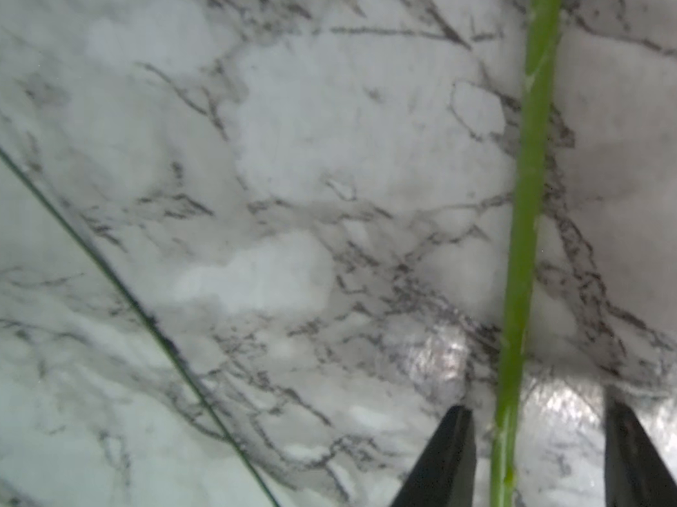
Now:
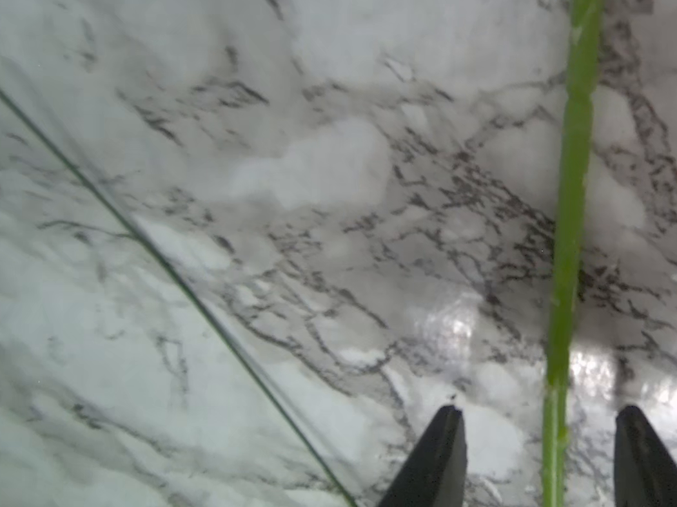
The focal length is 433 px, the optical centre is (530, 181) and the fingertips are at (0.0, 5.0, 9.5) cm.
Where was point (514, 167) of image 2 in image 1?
[451, 279]
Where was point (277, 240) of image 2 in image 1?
[222, 342]
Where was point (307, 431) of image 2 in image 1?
out of view
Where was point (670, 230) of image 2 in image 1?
[599, 339]
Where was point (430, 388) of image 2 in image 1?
[375, 483]
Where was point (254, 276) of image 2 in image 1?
[199, 375]
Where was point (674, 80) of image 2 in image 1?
[597, 206]
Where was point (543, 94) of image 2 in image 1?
[477, 214]
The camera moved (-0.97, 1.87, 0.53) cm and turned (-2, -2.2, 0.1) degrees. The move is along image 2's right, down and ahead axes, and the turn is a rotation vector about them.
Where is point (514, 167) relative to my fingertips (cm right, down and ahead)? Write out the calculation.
In image 1: (451, 279)
Lens distortion: small, but non-square pixels can throw off triangulation
Depth ~ 8.6 cm
Right of the camera = (x - centre x) * depth / focal length = (514 - 530) * 8.6 / 433 = -0.3 cm
Down from the camera = (y - centre y) * depth / focal length = (167 - 181) * 8.6 / 433 = -0.3 cm
Offset = (right, down, depth) - fingertips = (-0.3, -0.3, 8.6) - (0.0, 5.0, 9.5) = (-0.3, -5.3, -0.9) cm
Between the fingers? no
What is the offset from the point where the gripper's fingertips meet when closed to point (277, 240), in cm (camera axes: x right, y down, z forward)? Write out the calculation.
In image 1: (222, 342)
Lens distortion: small
Without the rotation = (222, 342) rotated by (2, 2.2, -0.1) degrees = (250, 322)
Shift in y = 322 - 240 = 82 px
Pixels from centre = 322 - 181 = 141 px
Depth = (focal length * move down - pixels from centre * move ahead) / shift = (433 * 1.87 - 141 * 0.53) / 82 = (809.71 - 74.73) / 82 = 734.98 / 82 = 9.0 cm
Right of the camera = (x - centre x) * depth / focal length = (277 - 530) * 9.0 / 433 = -5.3 cm
Down from the camera = (y - centre y) * depth / focal length = (240 - 181) * 9.0 / 433 = 1.2 cm
Offset = (right, down, depth) - fingertips = (-5.3, 1.2, 9.0) - (0.0, 5.0, 9.5) = (-5.3, -3.8, -0.5) cm
Between the fingers? no
